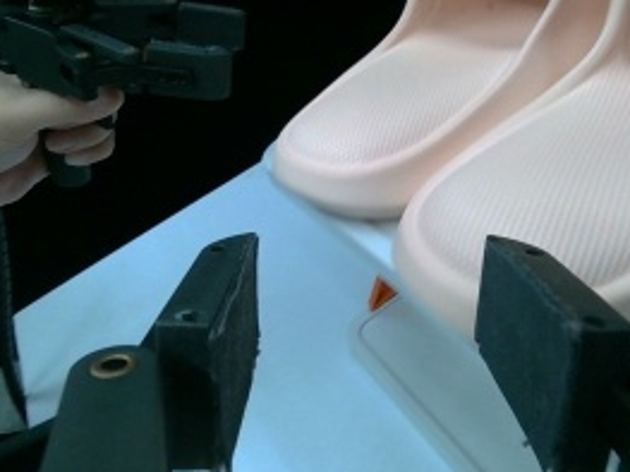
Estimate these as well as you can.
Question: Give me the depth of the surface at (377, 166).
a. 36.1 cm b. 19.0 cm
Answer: b.

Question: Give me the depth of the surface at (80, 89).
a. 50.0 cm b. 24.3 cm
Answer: b.

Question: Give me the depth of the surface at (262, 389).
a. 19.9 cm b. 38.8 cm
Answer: b.

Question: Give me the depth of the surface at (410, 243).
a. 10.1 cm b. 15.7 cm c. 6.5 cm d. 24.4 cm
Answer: b.

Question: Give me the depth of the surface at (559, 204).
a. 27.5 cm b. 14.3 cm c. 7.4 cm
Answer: b.

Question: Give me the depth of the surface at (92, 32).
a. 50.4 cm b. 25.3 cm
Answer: b.

